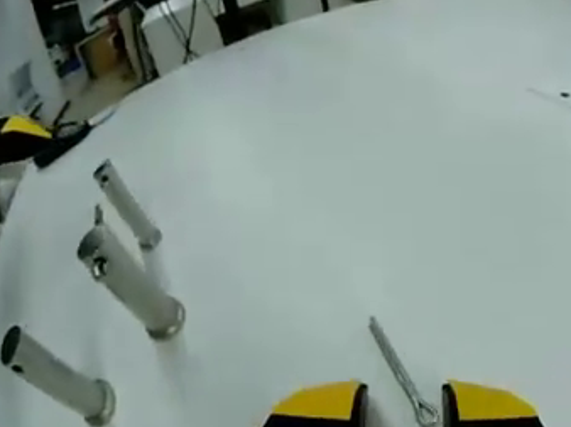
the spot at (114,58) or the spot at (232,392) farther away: spot at (114,58)
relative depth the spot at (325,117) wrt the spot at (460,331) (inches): 6
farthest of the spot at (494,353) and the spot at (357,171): spot at (357,171)
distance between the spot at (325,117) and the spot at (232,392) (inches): 9
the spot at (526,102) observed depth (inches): 9
